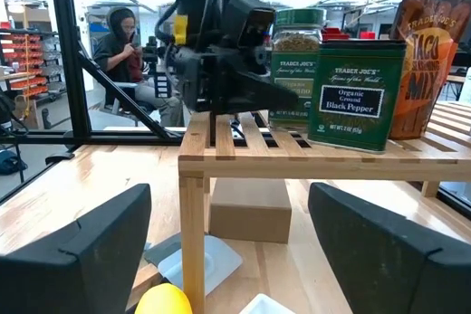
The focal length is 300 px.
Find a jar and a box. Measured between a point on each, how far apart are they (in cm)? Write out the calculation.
Jar: pixel (298, 24), depth ≈ 23.3 cm
Box: pixel (250, 200), depth ≈ 38.9 cm
Offset in the image plane ≈ 16.6 cm
Depth offset = 38.9 − 23.3 = 15.6 cm
Distance = √(offset in the image plane² + depth offset²) = √(16.6² + 15.6²) = 22.8 cm
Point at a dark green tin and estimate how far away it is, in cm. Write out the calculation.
Position in the image: (356, 81)
Opposite edges: (346, 147), (363, 41)
Span in pixels = √((363 − 346)² + (147 − 41)²) = 107 px
Physical span ≈ 8.0 cm
Distance = focal length × physical span ÷ span in pixels = 300 × 8.0 ÷ 107 = 22.4 cm
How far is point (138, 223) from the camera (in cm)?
9.1
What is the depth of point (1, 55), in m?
3.384
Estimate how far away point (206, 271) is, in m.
0.311
